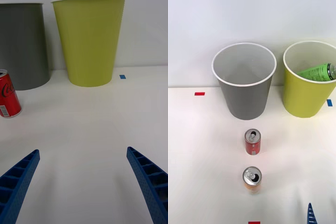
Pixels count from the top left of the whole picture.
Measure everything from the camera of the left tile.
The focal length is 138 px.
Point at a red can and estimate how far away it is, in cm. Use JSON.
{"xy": [8, 94], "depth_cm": 31.0}
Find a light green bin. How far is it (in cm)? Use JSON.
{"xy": [90, 42], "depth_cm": 36.3}
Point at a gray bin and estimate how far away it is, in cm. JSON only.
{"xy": [22, 45], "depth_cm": 37.8}
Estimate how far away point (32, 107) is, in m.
0.371
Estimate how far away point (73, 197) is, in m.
0.187
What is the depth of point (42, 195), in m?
0.191
